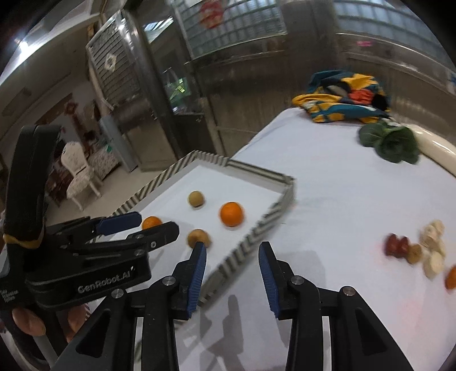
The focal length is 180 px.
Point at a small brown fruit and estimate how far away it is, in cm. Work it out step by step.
Position in the image: (197, 235)
Endpoints: (187, 238), (209, 238)
Size in the image = 209 − 187 = 22 px
True size ≈ 2.7 cm
Depth = focal length × true size / size in the image = 180 × 2.7 / 22 = 22.1 cm
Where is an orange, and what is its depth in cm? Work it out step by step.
Position in the image: (231, 214)
Endpoints: (226, 203), (236, 225)
Size in the image = √((236 − 226)² + (225 − 203)²) = 24 px
True size ≈ 3.1 cm
Depth = focal length × true size / size in the image = 180 × 3.1 / 24 = 23.2 cm
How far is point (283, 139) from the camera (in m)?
0.374
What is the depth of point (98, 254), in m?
0.083
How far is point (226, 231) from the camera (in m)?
0.230
